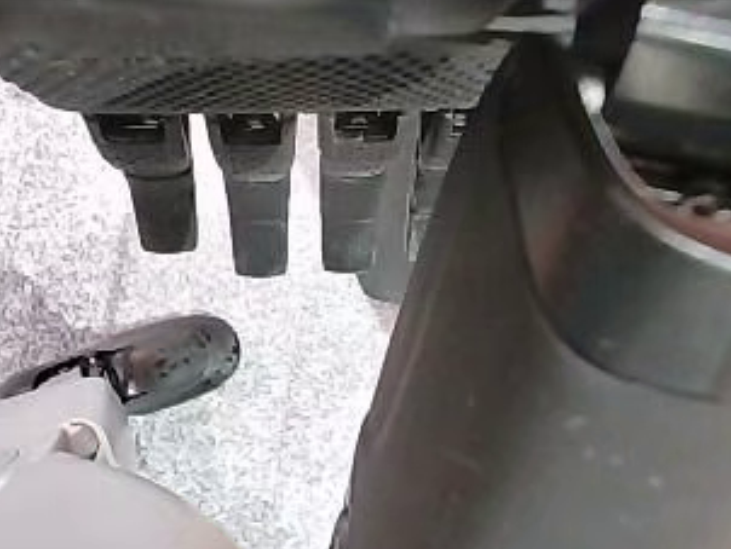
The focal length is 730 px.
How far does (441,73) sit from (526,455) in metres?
0.049

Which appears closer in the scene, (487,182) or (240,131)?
(487,182)

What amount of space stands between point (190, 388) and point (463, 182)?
1.691 feet

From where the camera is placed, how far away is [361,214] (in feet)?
0.568

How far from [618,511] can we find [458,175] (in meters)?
0.031

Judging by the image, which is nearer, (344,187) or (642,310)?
(642,310)

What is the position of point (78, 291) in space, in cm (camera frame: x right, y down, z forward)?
(-22.1, 1.4, 54.3)

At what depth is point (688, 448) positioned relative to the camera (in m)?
0.058

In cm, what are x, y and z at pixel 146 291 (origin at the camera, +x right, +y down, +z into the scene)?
(-17.4, 1.5, 56.2)

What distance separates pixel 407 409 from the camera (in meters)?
0.070

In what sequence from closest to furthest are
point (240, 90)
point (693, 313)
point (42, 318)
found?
point (693, 313), point (240, 90), point (42, 318)

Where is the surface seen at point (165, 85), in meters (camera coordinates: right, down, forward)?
(-0.026, -0.024, 0.094)

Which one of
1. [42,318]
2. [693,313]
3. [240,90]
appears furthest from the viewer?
[42,318]

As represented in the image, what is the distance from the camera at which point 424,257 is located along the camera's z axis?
0.067m

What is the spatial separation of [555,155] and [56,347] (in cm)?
54.2

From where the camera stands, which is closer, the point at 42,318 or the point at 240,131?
the point at 240,131

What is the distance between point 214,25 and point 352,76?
34 millimetres

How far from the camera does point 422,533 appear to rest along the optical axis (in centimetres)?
7.1

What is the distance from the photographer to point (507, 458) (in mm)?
62

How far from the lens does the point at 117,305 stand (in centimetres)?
55.2

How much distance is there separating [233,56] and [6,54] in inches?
1.02

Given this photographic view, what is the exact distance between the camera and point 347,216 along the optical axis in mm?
175

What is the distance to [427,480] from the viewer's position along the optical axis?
0.069m
